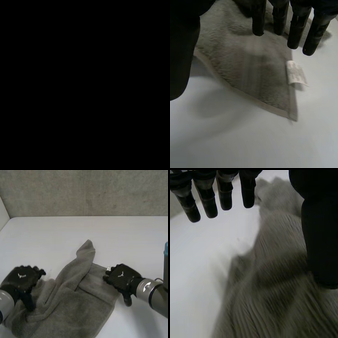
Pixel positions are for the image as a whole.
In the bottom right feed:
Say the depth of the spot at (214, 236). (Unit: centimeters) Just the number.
37.7
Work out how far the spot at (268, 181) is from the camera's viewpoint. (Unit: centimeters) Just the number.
51.5
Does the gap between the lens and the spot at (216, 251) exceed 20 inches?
no
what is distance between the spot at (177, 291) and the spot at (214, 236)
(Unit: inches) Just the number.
6.5
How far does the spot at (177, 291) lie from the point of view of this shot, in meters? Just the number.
0.294
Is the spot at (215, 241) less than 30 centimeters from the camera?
no
